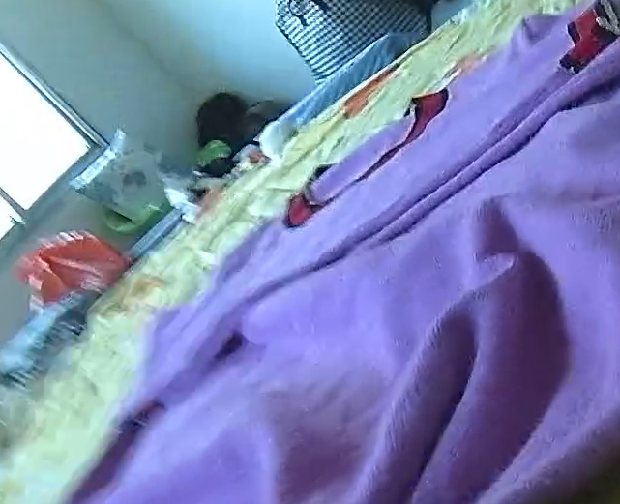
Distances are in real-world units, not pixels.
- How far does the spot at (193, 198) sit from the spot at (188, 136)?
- 2.24 metres.
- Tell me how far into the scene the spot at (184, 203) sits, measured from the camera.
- 1.31 metres.
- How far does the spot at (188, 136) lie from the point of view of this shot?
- 3.48 metres.
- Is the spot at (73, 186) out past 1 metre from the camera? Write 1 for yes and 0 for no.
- 1
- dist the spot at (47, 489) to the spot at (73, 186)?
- 2.47 metres.
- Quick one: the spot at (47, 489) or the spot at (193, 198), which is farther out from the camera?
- The spot at (193, 198).
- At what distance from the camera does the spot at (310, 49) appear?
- 2.33 metres.
